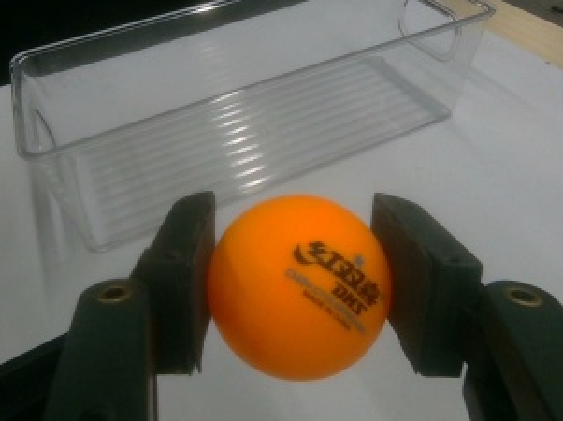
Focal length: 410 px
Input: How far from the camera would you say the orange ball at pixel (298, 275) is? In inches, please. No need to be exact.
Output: Looks like 3 in.
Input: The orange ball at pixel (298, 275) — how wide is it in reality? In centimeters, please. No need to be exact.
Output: The orange ball at pixel (298, 275): about 3 cm.
